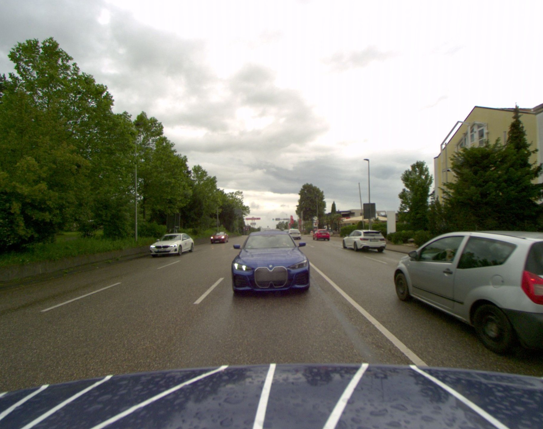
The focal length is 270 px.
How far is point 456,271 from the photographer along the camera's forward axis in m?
3.86

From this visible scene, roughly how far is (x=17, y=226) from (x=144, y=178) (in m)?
13.3

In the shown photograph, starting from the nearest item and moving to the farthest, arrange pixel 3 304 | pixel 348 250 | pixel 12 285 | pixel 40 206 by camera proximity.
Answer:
pixel 3 304 → pixel 12 285 → pixel 40 206 → pixel 348 250

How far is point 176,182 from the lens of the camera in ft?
85.8

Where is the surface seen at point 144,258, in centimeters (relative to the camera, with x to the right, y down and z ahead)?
(-829, 290, 1781)

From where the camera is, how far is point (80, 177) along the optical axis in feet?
38.8

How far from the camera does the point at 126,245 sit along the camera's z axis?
1674cm

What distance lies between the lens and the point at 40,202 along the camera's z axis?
9999mm

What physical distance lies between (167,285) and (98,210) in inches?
453

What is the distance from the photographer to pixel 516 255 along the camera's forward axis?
3.05 m

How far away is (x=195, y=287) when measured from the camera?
25.8 ft

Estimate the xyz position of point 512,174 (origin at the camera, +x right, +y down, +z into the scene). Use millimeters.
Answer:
(11749, -1919, 13333)

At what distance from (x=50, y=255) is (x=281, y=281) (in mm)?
10596

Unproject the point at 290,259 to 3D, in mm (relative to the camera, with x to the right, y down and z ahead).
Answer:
(466, 1094, 6492)

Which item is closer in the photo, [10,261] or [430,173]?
[10,261]

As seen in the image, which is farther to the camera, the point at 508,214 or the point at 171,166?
the point at 171,166

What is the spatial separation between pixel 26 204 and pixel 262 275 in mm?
9066

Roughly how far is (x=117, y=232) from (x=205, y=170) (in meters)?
27.8

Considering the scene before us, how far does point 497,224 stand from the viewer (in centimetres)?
1367

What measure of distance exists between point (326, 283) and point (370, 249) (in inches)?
360

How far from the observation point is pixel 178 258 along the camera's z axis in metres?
16.9

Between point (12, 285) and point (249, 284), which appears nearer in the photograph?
point (249, 284)

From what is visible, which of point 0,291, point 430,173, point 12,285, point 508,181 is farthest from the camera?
point 430,173
